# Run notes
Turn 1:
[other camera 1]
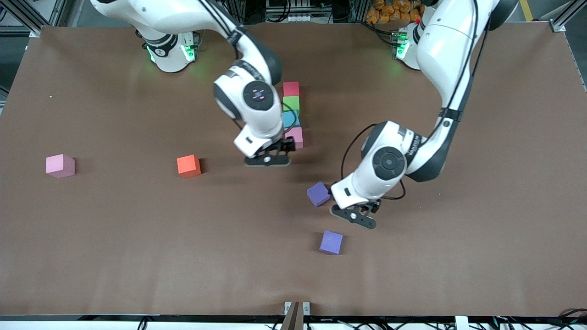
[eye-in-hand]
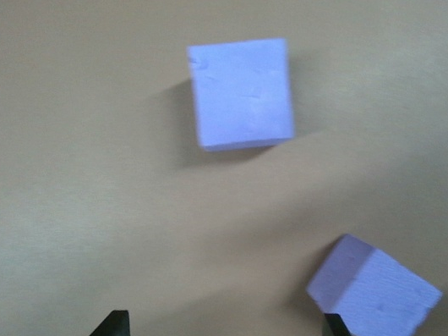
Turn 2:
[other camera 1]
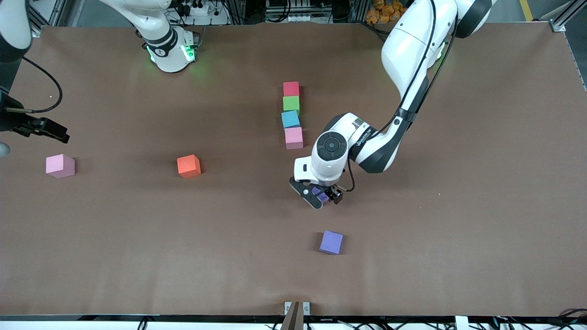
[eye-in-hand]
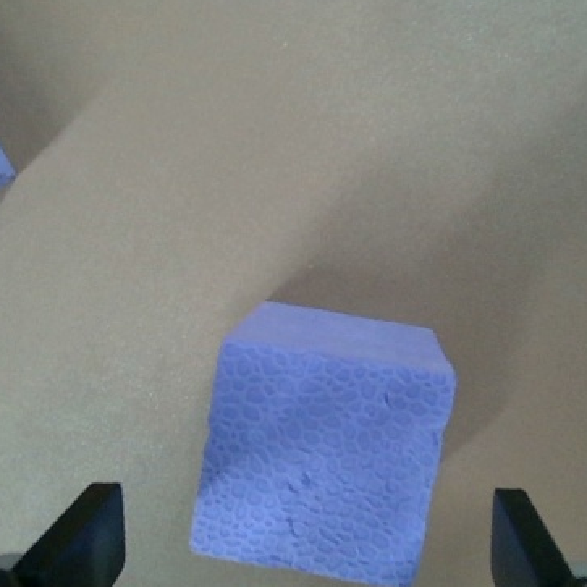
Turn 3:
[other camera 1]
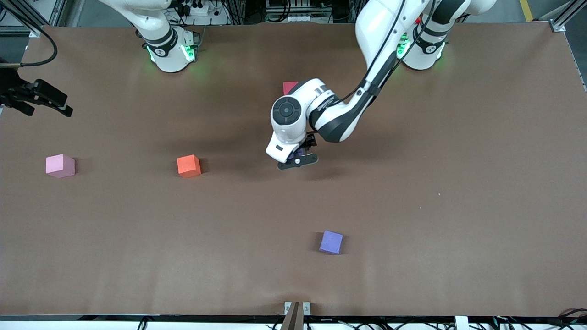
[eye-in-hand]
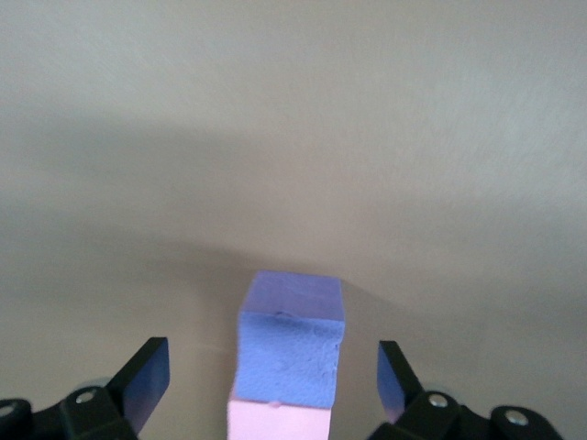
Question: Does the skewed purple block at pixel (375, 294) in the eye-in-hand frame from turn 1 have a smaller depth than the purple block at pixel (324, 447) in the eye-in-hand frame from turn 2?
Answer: no

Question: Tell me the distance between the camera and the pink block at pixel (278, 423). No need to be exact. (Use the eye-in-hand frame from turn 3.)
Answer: 0.20 meters

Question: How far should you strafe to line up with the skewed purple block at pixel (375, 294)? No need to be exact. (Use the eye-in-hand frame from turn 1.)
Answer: 0.10 meters right

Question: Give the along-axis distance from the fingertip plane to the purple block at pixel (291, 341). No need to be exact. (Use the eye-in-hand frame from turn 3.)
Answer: 0.02 meters

